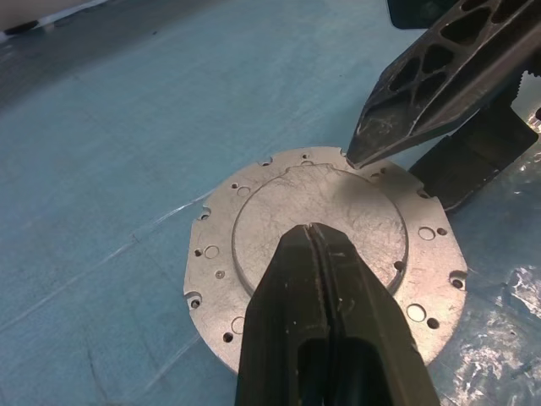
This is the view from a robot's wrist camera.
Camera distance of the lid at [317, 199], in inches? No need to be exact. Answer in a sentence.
Along the camera's viewing axis, the lid at [317, 199] is 5 in out.
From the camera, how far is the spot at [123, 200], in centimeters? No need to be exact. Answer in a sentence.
From the viewpoint of this photo, the spot at [123, 200] is 20 cm away.
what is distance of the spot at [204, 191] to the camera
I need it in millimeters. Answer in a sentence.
Seen from the camera, the spot at [204, 191] lies at a depth of 190 mm.
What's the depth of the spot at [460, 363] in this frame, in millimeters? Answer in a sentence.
The estimated depth of the spot at [460, 363] from the camera is 116 mm.
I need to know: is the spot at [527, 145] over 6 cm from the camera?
yep
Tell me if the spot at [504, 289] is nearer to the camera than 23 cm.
yep
